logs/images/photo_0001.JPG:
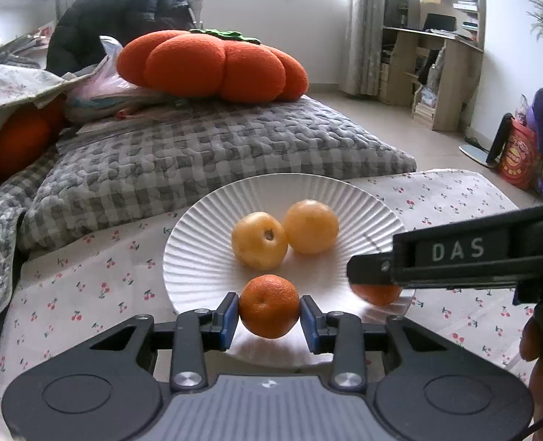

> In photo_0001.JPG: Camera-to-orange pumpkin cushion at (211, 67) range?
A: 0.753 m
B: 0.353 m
B: 0.353 m
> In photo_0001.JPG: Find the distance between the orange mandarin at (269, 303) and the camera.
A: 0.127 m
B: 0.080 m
A: 0.127 m
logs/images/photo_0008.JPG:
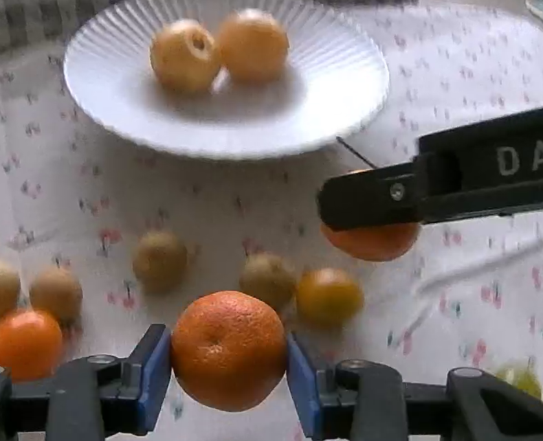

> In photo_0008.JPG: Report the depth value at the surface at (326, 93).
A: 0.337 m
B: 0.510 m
A: 0.337 m
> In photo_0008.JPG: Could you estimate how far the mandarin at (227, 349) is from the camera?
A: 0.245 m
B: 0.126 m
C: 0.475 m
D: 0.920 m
B: 0.126 m
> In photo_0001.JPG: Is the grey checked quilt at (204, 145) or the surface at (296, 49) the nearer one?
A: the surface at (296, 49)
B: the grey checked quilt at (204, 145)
B: the grey checked quilt at (204, 145)
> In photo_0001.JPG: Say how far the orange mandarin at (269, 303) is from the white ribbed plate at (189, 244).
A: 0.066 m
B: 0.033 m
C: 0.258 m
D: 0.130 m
D: 0.130 m
